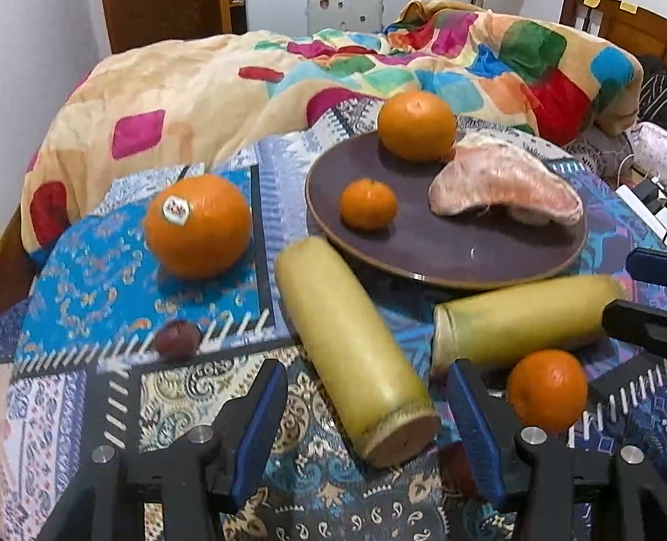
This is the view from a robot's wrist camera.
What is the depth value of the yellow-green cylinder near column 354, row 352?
0.134 m
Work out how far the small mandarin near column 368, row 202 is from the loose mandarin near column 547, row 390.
0.136 m
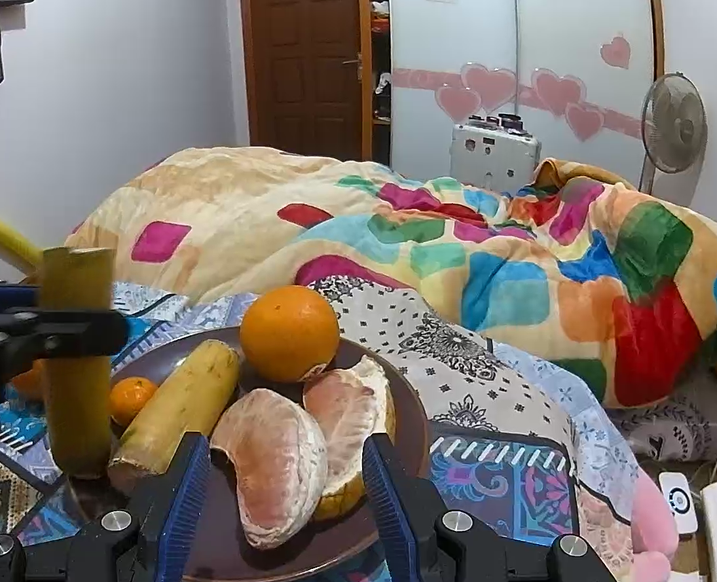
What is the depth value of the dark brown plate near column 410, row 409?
0.213 m
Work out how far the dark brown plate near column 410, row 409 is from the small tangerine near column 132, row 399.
0.153 m
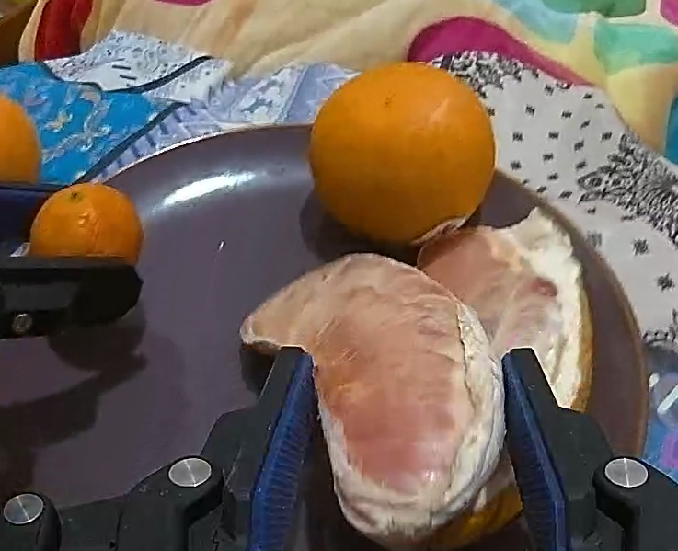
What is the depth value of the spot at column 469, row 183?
0.173 m
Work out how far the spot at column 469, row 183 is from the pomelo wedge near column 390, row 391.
0.089 m
